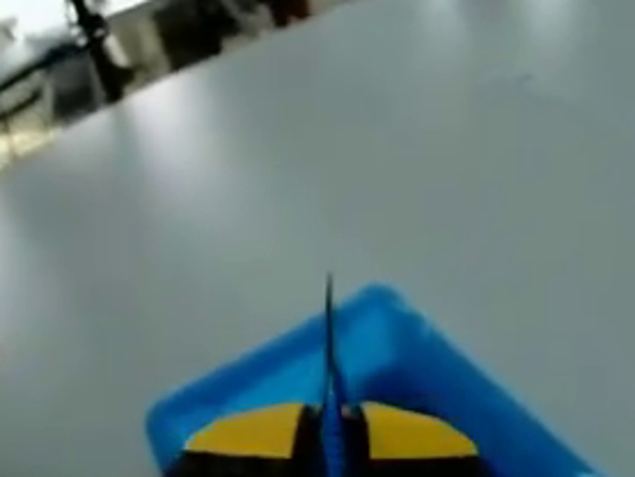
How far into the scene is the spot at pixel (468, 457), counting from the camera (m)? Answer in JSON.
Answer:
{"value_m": 0.081}
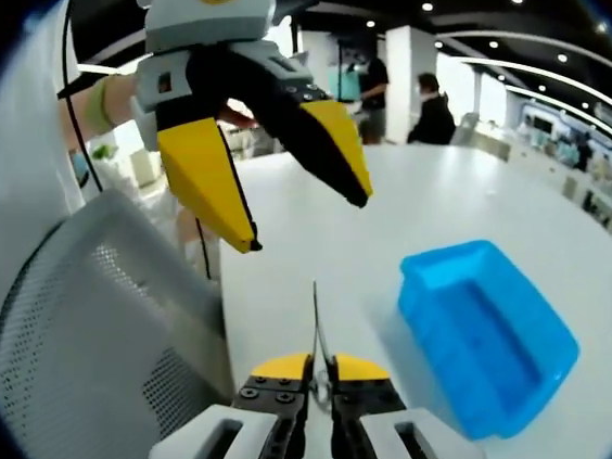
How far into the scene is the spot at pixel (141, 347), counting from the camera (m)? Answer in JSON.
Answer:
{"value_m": 0.142}
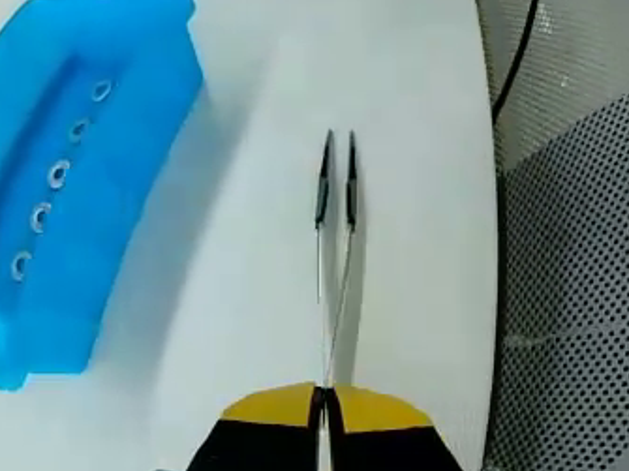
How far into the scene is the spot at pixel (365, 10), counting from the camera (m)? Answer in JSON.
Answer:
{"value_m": 0.200}
